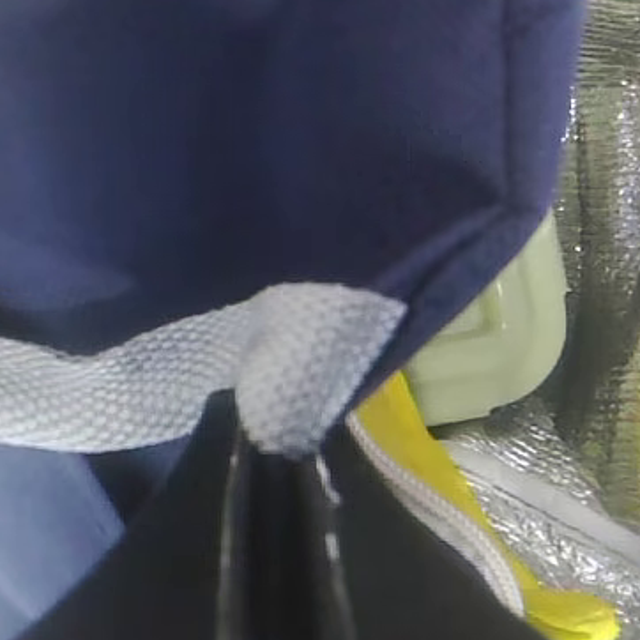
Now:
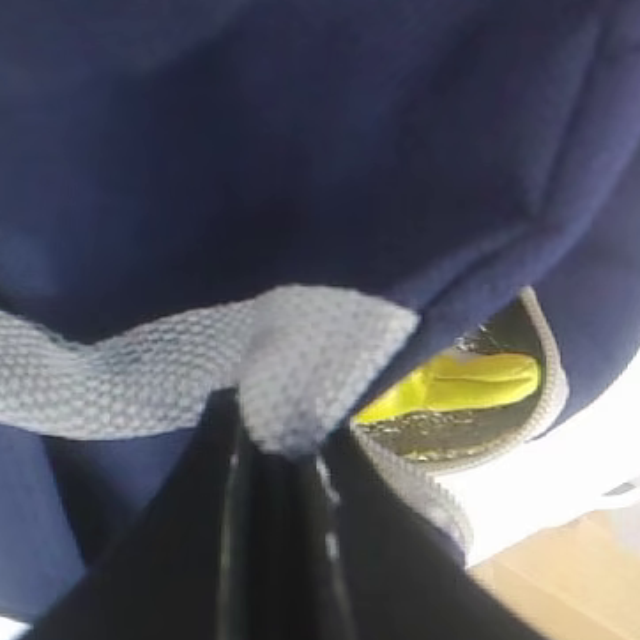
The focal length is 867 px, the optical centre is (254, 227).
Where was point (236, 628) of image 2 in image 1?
on the gripper
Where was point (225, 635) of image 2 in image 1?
on the gripper
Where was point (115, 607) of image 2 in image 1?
on the gripper
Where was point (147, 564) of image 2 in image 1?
on the gripper
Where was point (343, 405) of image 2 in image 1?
moved
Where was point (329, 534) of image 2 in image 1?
on the gripper
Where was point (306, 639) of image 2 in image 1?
on the gripper
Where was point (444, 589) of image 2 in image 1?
on the gripper
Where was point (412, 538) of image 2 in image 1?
on the gripper
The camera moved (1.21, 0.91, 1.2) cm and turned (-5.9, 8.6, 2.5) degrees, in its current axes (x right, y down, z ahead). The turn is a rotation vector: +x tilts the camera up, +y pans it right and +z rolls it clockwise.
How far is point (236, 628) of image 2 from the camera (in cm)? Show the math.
Same point in image 1: it moves with the camera, so can't triangulate
Depth ≈ 6.9 cm
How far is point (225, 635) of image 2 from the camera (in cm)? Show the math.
Same point in image 1: it moves with the camera, so can't triangulate
Depth ≈ 6.6 cm
